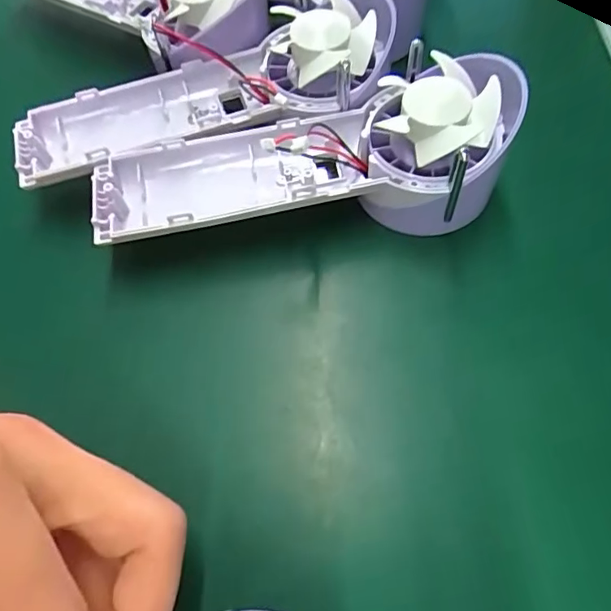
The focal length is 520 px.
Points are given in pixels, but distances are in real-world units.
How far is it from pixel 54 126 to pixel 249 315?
0.429ft

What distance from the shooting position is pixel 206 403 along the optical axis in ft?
1.096

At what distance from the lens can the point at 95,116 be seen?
0.241 metres

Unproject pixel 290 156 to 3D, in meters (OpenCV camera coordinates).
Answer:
(-0.006, -0.064, 0.221)

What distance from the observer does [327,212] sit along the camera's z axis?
8.77 inches

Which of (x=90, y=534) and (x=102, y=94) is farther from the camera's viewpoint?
(x=102, y=94)

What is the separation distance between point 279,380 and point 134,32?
20.8 cm

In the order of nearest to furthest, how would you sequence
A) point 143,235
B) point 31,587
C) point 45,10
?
point 31,587 < point 143,235 < point 45,10

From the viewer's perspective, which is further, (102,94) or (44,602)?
(102,94)

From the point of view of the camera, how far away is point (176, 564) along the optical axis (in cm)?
14.4

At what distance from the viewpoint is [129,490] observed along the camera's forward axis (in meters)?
0.147

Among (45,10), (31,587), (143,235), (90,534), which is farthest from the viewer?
(45,10)

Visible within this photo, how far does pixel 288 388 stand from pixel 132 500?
7.42 inches

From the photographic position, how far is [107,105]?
23.9 centimetres

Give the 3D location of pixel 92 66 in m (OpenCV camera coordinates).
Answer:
(-0.123, -0.138, 0.299)

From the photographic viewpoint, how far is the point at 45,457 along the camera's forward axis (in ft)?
0.467

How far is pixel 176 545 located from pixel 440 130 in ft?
0.561

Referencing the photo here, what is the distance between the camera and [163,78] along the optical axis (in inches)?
9.61

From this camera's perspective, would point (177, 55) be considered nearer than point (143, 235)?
No

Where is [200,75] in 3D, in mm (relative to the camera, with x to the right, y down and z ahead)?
(-50, -110, 247)

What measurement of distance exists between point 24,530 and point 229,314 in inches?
6.69

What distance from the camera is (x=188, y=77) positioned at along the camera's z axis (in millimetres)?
248

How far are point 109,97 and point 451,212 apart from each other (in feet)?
0.534
